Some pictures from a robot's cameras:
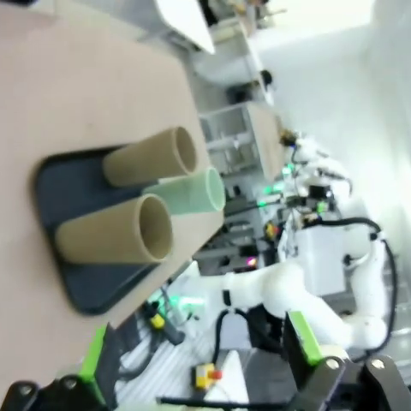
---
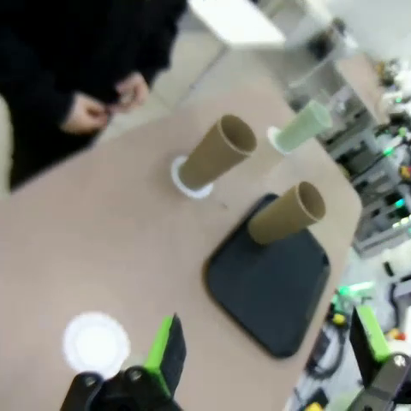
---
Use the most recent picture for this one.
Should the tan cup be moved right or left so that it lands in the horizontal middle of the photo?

Left

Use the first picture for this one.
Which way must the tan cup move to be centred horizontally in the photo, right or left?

Right

